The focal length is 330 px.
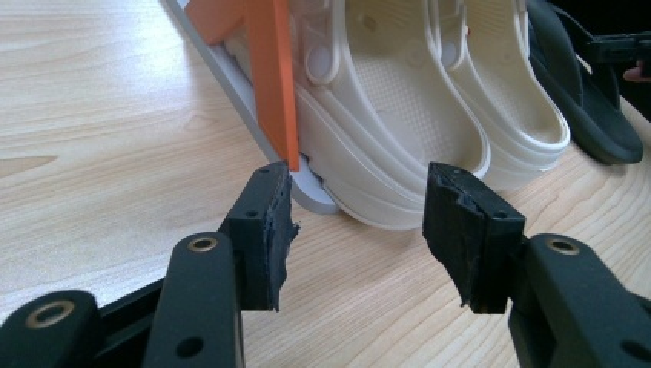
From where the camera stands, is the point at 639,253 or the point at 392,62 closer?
the point at 392,62

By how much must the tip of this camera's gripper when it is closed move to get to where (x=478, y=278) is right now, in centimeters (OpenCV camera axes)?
(2.6, 1.6, -3.4)

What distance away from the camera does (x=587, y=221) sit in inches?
11.46

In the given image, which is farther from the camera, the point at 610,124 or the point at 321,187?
the point at 610,124

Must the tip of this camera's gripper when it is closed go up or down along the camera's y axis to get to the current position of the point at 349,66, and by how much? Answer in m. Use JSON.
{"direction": "up", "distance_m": 0.064}

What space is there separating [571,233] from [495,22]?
0.601ft

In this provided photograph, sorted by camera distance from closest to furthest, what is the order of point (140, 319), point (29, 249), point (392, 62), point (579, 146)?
point (140, 319) → point (29, 249) → point (392, 62) → point (579, 146)

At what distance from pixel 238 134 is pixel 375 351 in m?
0.145

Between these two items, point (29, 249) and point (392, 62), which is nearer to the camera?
point (29, 249)

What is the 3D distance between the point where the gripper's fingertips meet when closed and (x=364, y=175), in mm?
54

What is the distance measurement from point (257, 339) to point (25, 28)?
0.219 meters

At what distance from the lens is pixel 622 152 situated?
350 millimetres

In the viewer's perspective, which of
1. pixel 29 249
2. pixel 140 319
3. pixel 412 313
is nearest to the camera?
pixel 140 319

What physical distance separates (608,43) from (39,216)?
0.542 meters

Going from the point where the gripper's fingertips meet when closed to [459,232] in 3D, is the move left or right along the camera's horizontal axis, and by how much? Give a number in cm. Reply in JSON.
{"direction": "right", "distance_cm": 2.4}

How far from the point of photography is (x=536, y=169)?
0.700 feet

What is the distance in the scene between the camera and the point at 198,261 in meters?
0.066

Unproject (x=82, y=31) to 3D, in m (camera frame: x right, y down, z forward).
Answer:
(-0.150, -0.095, 0.205)

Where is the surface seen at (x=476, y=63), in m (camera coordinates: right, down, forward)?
(0.123, -0.097, 0.267)

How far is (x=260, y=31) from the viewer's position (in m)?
0.166

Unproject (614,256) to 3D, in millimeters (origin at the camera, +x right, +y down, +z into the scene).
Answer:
(246, 62, 279)

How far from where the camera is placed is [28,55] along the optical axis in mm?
184

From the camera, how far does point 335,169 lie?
0.581 ft

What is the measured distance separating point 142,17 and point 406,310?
257 mm

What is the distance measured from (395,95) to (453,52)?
4.8 cm

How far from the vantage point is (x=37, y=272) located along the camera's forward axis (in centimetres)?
13.4

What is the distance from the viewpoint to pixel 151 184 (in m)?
0.170
